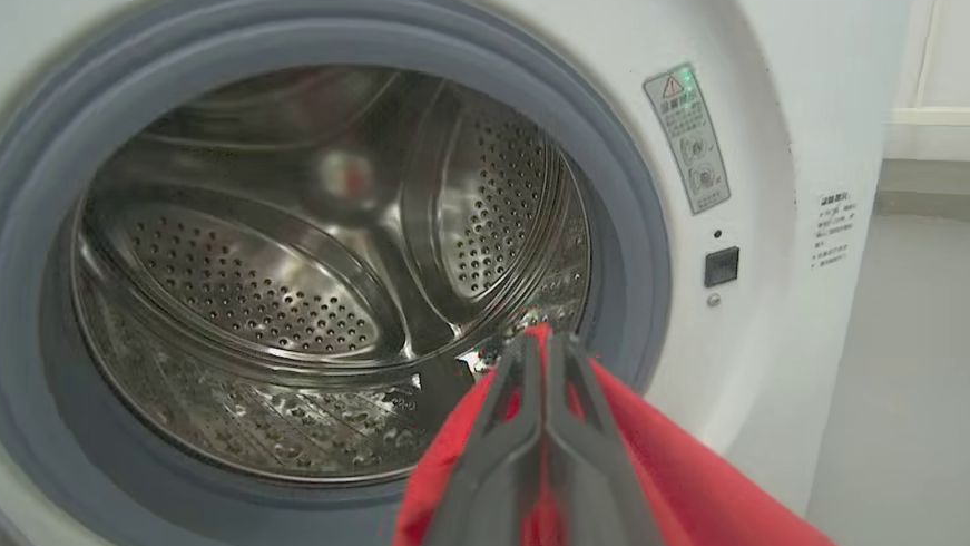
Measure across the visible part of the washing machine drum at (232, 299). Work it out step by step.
Physical size ~ 31.1 cm
Endpoints: (12, 457), (567, 61)
Size in pixels = sqrt((567 - 12)**2 + (457 - 61)**2) = 682 px
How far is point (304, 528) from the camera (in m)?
0.35
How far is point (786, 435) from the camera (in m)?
0.41
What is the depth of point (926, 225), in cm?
136.4
